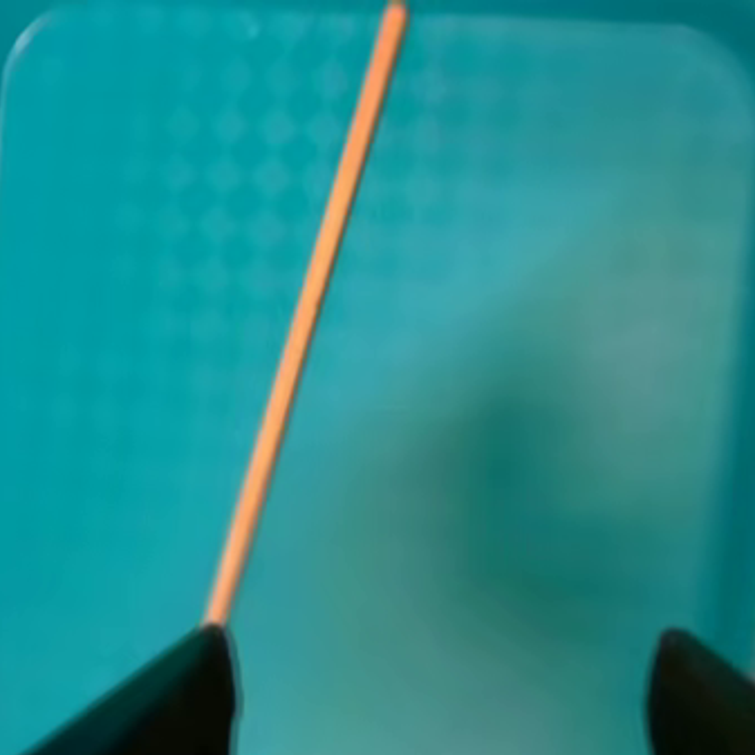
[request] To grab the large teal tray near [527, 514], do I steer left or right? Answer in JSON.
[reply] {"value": "right"}
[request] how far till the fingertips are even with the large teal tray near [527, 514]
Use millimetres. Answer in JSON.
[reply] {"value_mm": 133}
